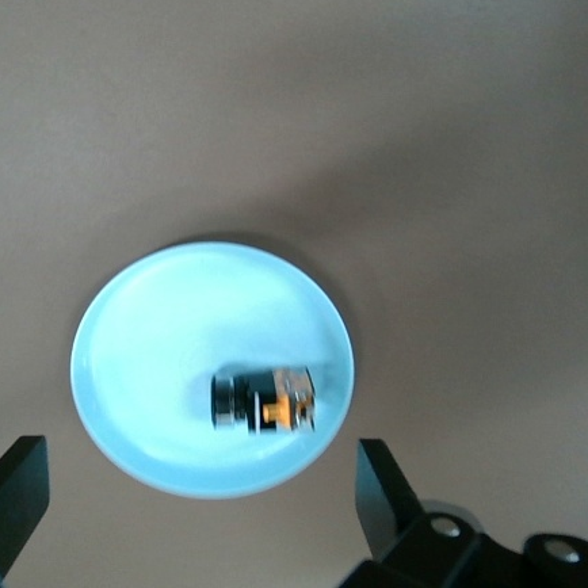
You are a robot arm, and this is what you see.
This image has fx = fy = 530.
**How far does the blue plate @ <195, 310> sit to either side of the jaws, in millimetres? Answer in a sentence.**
The side-to-side move that centers the gripper on the blue plate @ <195, 310> is 16 mm to the left.

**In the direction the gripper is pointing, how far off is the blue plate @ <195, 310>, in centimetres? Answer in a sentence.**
To be level with the blue plate @ <195, 310>, the gripper must still advance 18.3 cm.

